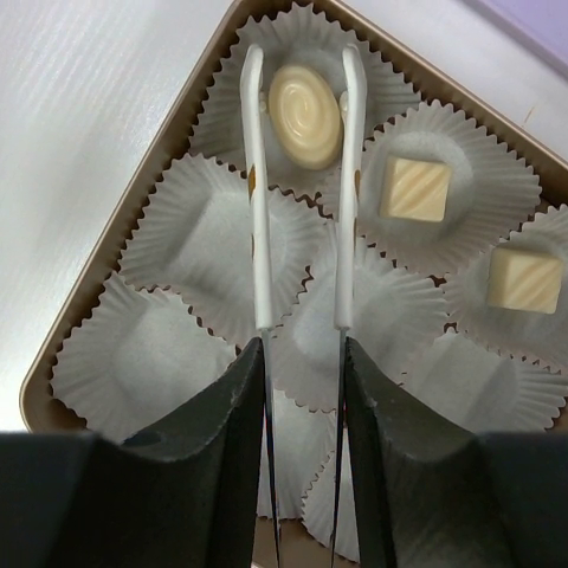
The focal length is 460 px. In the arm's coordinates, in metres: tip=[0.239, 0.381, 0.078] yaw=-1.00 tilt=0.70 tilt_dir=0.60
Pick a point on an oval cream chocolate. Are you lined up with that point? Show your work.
Oval cream chocolate: at (303, 114)
Spot straight below the gripper: (308, 311)
Offset right in the picture ≈ -0.001 m
Offset up in the picture ≈ 0.080 m
Picture right, in the arm's axes = (cos(yaw), sin(yaw)) = (cos(-1.00), sin(-1.00)) = (0.540, -0.841)
Picture up, in the arm's axes = (-sin(yaw), cos(yaw)) = (0.841, 0.540)
Move = offset right × picture right + offset up × picture up = -0.001 × (0.540, -0.841) + 0.080 × (0.841, 0.540) = (0.067, 0.044) m
Goal = tip + move = (0.239, 0.381) + (0.067, 0.044) = (0.306, 0.425) m
Distance to move = √(0.067² + 0.044²) = 0.080 m
Lined up (within 0.02 m)? 0.080 ≥ 0.02, so no
